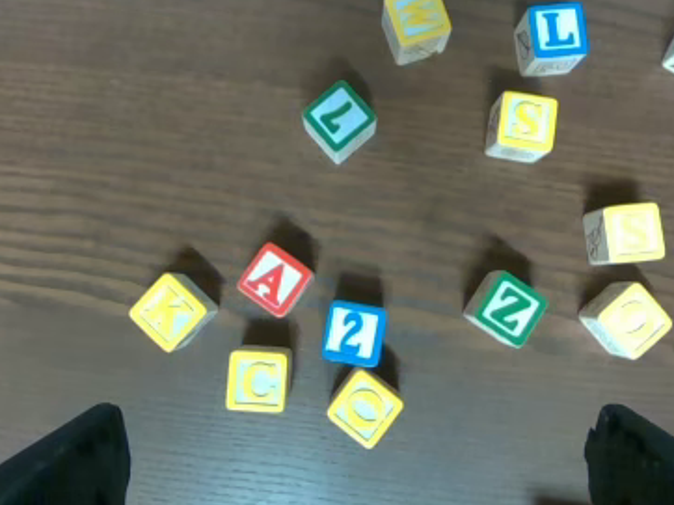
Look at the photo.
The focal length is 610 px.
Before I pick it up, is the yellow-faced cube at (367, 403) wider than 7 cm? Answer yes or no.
No.
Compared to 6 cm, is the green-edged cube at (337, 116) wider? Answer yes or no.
No.
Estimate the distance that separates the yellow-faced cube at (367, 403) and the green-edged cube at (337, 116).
15.1 cm.
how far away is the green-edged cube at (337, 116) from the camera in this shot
32.5 cm.
